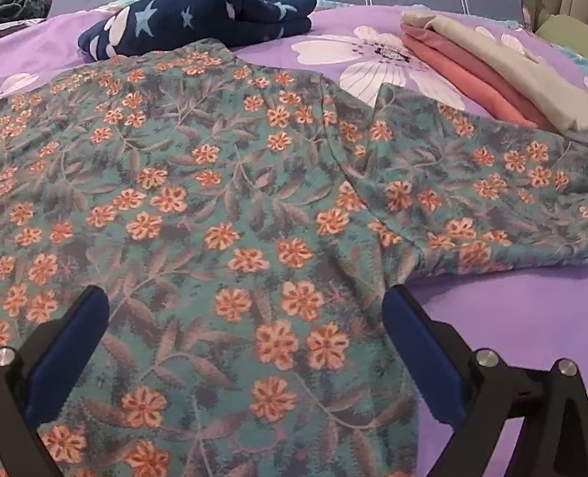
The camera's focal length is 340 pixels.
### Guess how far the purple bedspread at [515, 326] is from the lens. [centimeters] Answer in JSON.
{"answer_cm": 13.6}

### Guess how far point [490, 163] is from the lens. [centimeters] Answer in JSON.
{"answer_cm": 21.1}

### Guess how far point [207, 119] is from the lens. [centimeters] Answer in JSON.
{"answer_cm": 23.2}

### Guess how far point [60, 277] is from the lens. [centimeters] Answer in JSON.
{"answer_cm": 14.3}

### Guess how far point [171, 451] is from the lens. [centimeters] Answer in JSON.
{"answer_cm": 10.6}

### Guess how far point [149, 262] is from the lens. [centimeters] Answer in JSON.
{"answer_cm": 15.7}

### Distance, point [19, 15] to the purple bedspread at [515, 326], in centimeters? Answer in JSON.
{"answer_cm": 123.8}

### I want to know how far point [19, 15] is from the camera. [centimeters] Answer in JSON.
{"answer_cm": 57.8}

